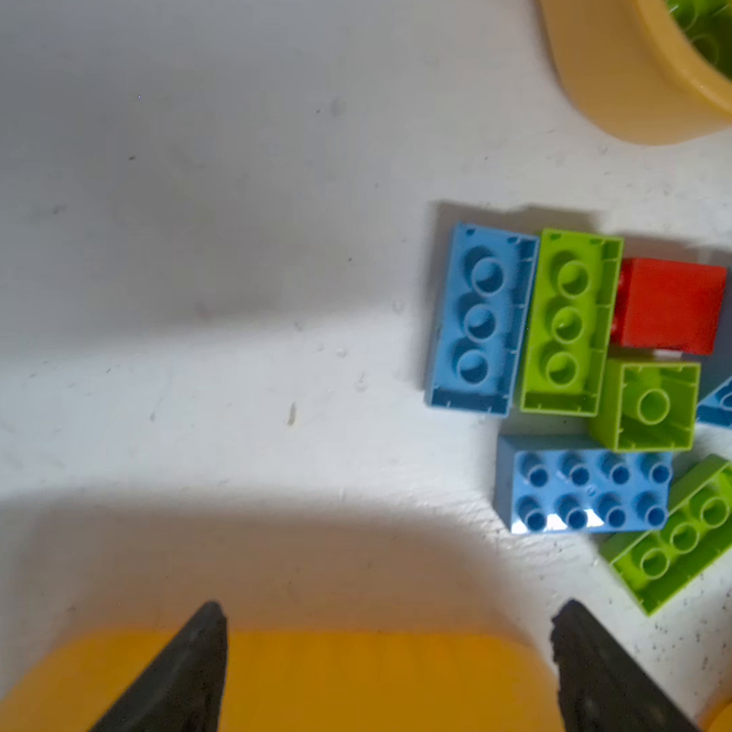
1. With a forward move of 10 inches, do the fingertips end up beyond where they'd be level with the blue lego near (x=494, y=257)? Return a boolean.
true
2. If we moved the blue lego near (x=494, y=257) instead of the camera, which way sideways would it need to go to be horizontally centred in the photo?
left
